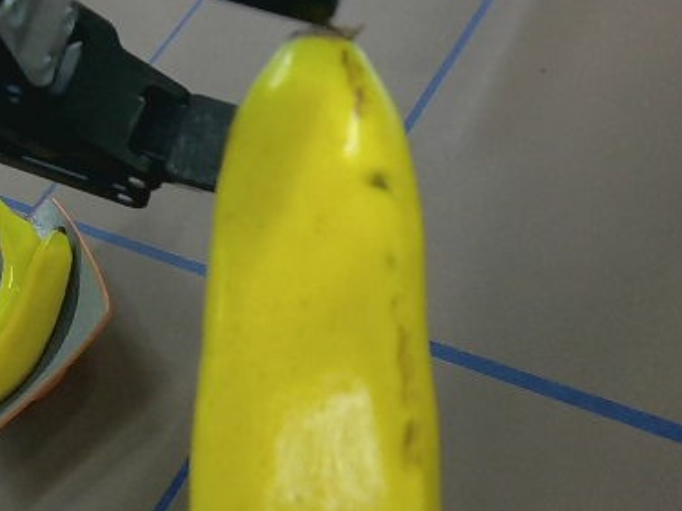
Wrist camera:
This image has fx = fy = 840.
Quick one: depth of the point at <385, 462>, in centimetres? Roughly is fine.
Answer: 13 centimetres
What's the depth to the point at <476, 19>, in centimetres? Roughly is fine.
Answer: 74 centimetres
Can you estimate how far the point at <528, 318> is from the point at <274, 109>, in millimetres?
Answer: 410 millimetres
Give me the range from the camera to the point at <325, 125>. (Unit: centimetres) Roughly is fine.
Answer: 15 centimetres
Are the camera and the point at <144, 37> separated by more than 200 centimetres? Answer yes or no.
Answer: no
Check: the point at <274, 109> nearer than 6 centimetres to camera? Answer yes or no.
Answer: no
